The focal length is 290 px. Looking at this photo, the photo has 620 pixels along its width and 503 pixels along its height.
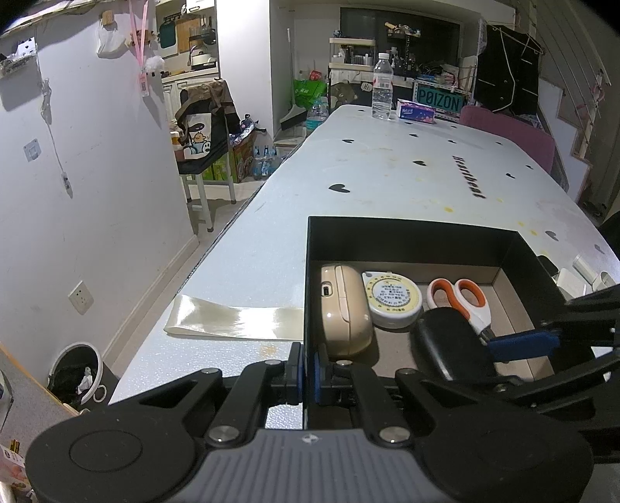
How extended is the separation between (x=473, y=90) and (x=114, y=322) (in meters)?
2.364

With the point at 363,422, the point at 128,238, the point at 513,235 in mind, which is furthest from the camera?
the point at 128,238

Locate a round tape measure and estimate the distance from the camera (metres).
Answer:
(393, 298), 0.223 metres

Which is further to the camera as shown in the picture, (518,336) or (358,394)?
(518,336)

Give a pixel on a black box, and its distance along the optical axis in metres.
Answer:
(407,236), 0.227 metres

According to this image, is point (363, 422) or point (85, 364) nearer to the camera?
point (363, 422)

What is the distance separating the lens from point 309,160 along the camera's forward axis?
0.486 m

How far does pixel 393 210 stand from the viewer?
36.4cm

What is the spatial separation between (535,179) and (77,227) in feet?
4.487

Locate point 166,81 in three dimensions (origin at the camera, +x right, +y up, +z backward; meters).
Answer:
(-1.230, 1.740, -1.811)

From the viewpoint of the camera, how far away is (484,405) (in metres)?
0.063

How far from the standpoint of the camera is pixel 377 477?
0.046 m

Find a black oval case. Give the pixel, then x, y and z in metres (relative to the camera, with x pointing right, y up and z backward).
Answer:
[449,348], at (0.092, -0.043, -0.171)

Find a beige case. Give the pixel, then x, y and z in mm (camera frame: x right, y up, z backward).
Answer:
[343, 309], at (22, -17, -185)

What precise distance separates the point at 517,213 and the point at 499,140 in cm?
65.3

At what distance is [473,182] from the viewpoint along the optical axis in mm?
460

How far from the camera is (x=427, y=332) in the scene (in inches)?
7.23

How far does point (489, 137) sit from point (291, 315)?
1030 millimetres

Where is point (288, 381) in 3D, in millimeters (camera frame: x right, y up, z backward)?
(-7, -34, -97)

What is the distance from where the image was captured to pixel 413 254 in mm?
239

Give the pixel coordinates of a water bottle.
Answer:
(382, 87)

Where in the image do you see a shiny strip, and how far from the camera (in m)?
(232, 321), 0.225 m

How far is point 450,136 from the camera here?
0.707m
